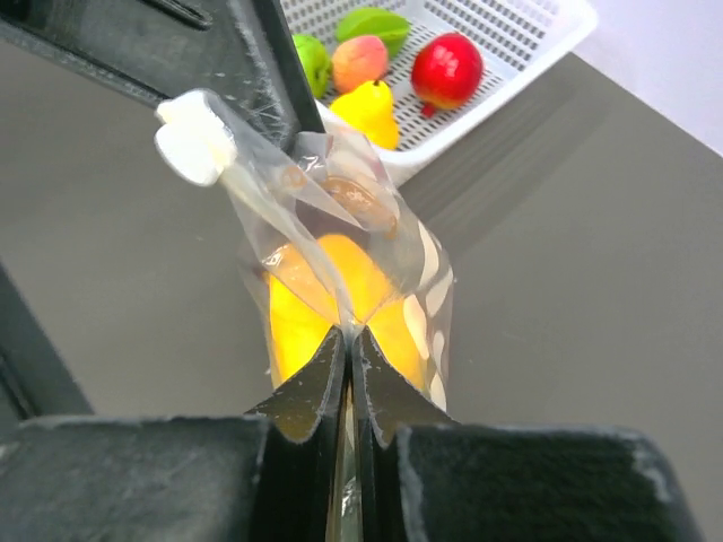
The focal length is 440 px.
Between the spot at pixel (459, 276) and the spot at pixel (487, 127), the one that comes first in depth is the spot at pixel (459, 276).
Measured from the camera, the spot at pixel (43, 254) is 39 centimetres away.
The spot at pixel (573, 112) has a depth from the camera of 55 centimetres.
Of the spot at pixel (446, 25) and the spot at pixel (253, 90), the one nearer the lens is the spot at pixel (253, 90).
Looking through the camera, the spot at pixel (465, 111) is about 52 centimetres away.
The distance from the spot at pixel (43, 254) to the spot at pixel (253, 90) is 37 centimetres.
A straight line from the spot at pixel (446, 25) to the spot at pixel (465, 111) would be 15 centimetres long.
